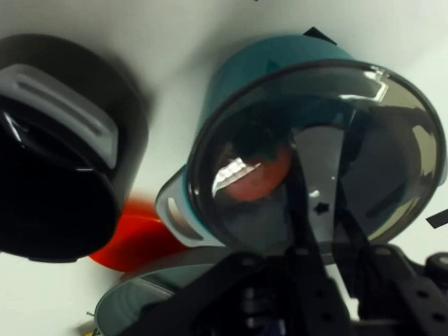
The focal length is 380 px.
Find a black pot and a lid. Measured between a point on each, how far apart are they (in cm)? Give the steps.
Black pot: pixel (17, 181), depth ~ 25.1 cm
Lid: pixel (320, 141), depth ~ 15.1 cm
Offset across the image ~ 18.2 cm
Depth offset = 25.1 - 15.1 = 10.0 cm
Total distance = sqrt(offset across the image**2 + depth offset**2) = sqrt(18.2**2 + 10.0**2) = 20.8 cm
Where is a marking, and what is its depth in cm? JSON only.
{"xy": [440, 219], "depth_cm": 32.9}
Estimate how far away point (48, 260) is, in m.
0.23
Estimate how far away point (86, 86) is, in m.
0.19
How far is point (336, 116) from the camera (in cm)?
14.8
